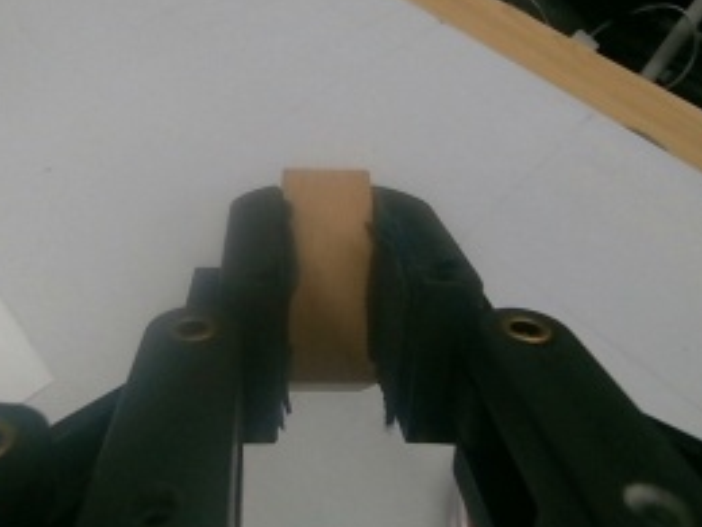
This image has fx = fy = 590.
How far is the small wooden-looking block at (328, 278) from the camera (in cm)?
9.7
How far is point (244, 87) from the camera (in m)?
0.345
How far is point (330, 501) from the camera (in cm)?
20.9
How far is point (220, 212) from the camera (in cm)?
28.5
